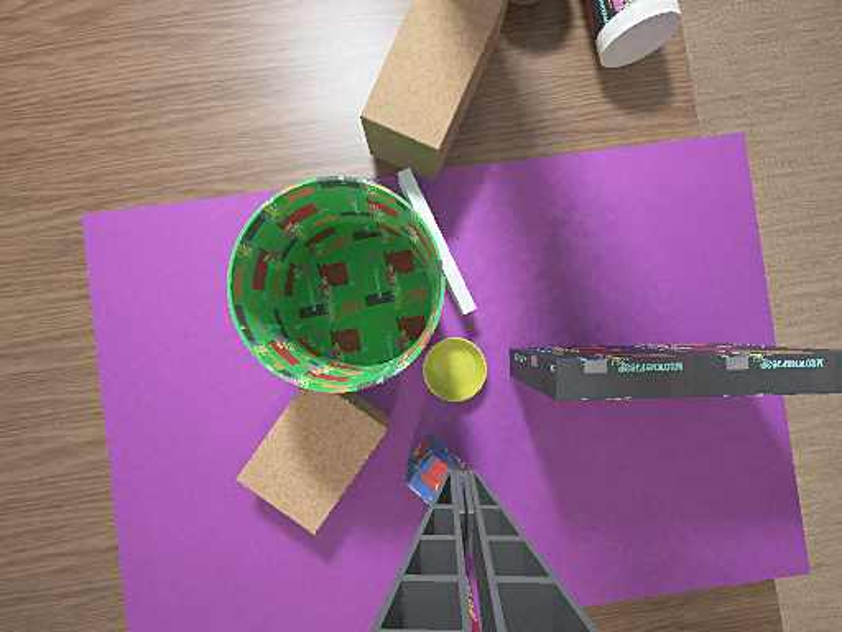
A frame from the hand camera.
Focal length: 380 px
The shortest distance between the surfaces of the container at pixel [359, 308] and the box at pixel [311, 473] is 0.012m.
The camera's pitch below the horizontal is 88 deg.
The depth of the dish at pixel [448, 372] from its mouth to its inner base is 0.011m.
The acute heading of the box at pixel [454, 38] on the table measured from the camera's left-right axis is 66 deg.
